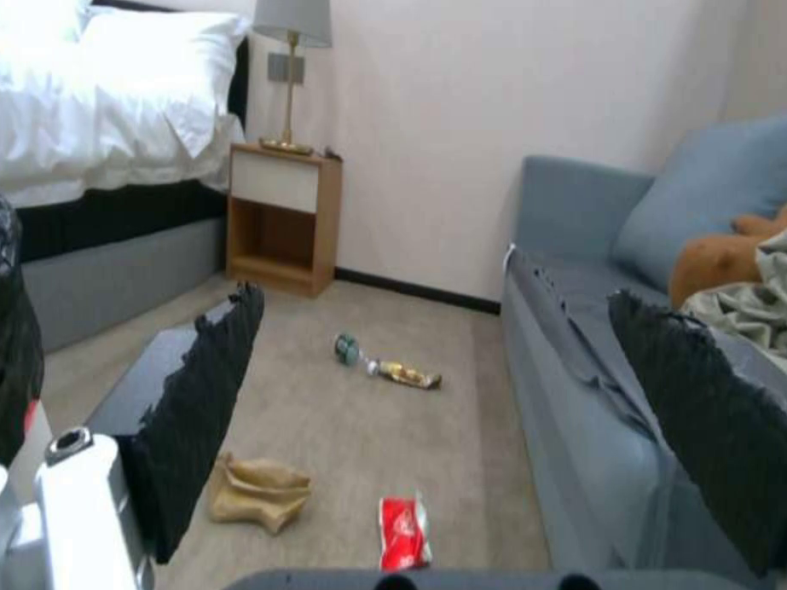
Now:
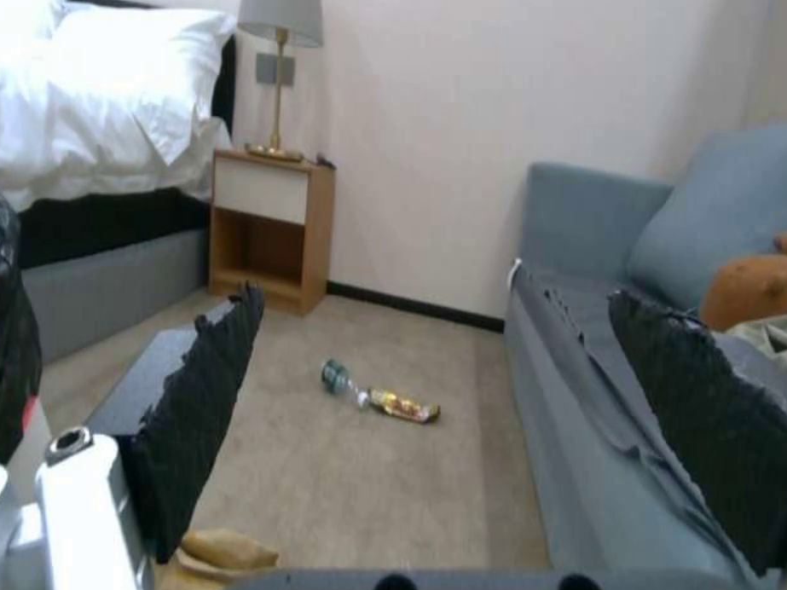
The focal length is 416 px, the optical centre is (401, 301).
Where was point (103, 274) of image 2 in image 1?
[137, 257]
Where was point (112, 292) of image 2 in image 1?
[145, 274]
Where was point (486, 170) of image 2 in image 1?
[483, 162]
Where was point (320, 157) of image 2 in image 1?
[328, 150]
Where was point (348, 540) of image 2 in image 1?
[364, 476]
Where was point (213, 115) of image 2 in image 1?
[229, 112]
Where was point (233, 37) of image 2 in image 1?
[246, 38]
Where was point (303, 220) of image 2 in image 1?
[313, 209]
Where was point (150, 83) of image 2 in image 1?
[176, 83]
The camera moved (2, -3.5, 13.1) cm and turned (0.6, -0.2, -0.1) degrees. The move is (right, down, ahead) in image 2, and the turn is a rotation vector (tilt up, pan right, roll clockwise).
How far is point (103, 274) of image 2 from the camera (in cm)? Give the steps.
Match in image 1: (137, 257)
Lens distortion: small, but non-square pixels can throw off triangulation
Depth by eye ≈ 116.8 cm
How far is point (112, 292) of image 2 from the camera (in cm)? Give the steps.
Match in image 1: (145, 274)
Lens distortion: small
Corrected for the turn = (145, 274) rotated by (-0.6, 0.2, 0.1) degrees = (147, 278)
Disparity in x = 147 - 112 = 35 px
Pixels from centre = 147 - 401 = -254 px
Depth = (focal length * move right - pixels from centre * move ahead) / disparity = (416 * 2 - (-254) * 13.1) / 35 = (832 - (-3327.4)) / 35 = 4159.4 / 35 = 118.8 cm
